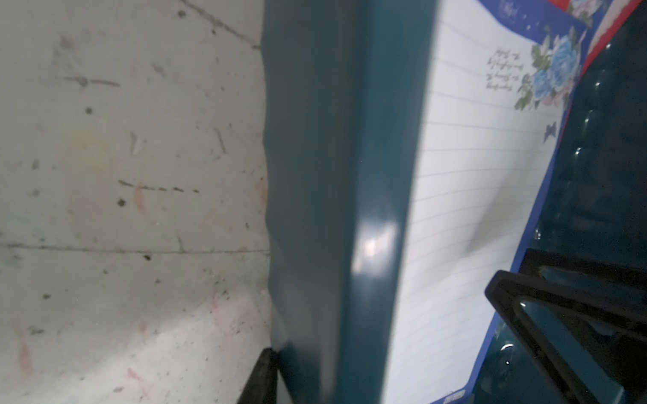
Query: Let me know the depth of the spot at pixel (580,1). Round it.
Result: approximately 12cm
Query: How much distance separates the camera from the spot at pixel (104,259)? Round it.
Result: approximately 8cm
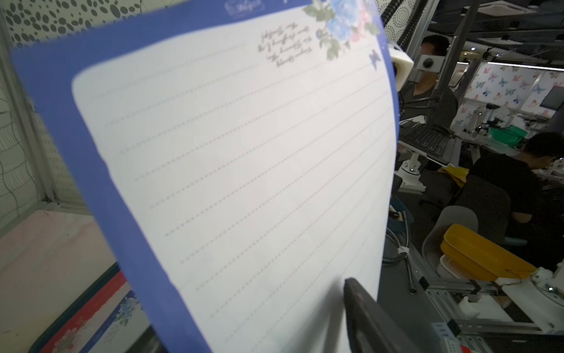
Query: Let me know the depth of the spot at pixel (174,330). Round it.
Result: approximately 6cm
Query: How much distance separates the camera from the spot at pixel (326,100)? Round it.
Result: approximately 9cm
